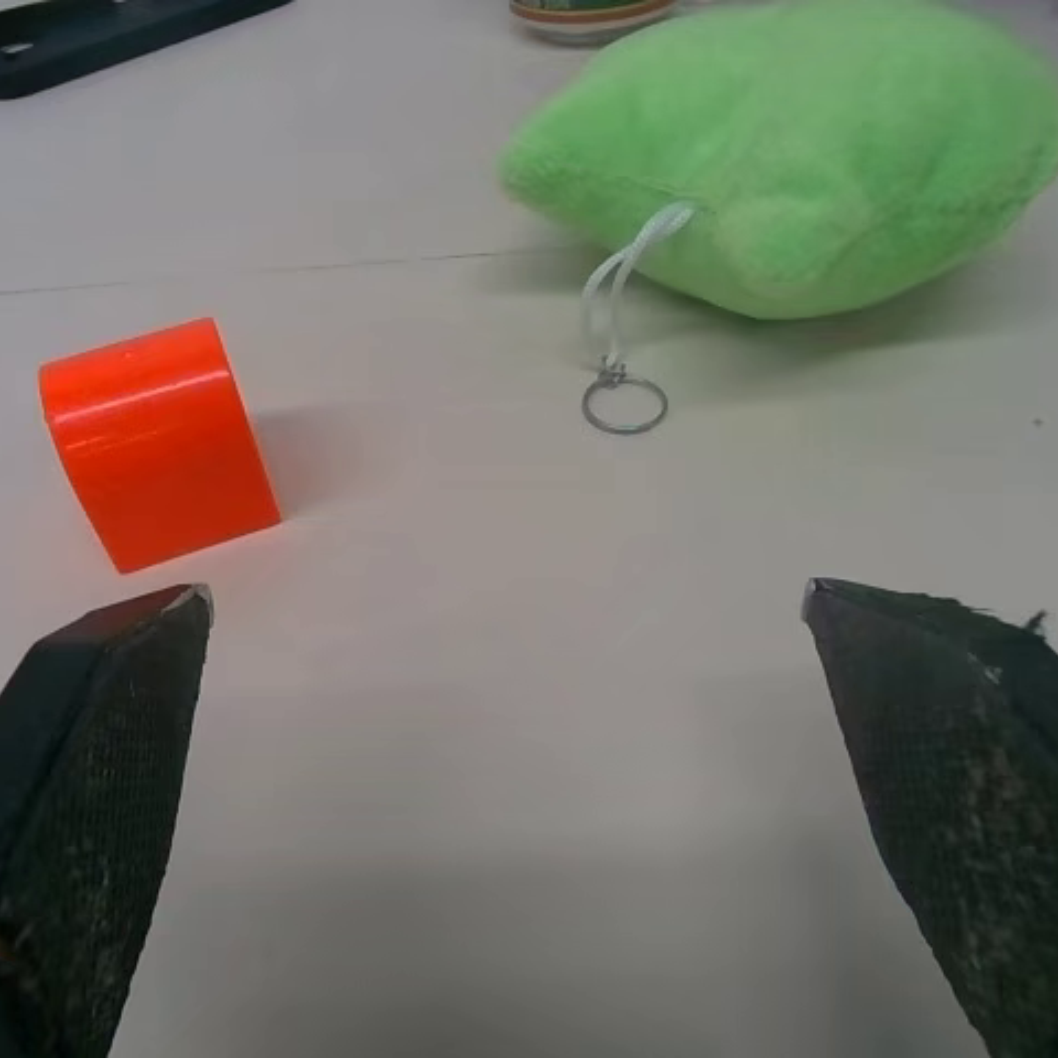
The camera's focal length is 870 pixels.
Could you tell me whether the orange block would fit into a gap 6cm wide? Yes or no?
Yes
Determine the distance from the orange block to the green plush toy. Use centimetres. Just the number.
13.0
